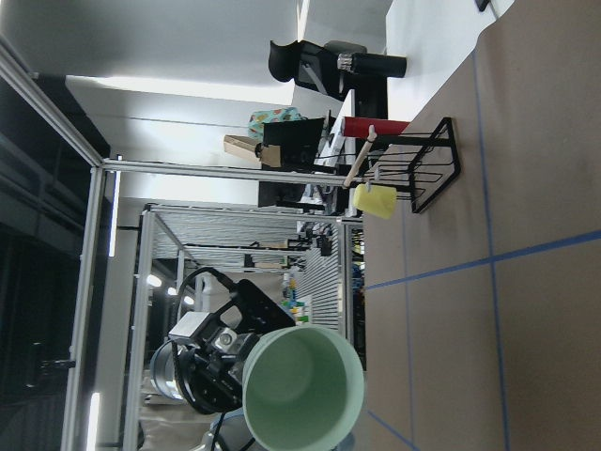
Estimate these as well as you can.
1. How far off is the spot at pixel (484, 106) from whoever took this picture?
Its depth is about 77.1 cm.
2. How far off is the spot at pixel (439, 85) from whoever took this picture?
Its depth is about 120.4 cm.
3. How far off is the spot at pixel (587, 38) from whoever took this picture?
Its depth is about 53.4 cm.
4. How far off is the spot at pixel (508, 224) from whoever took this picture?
Its depth is about 68.3 cm.
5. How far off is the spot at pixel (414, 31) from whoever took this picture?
Its depth is about 141.5 cm.
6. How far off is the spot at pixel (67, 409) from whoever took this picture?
Its depth is about 130.5 cm.
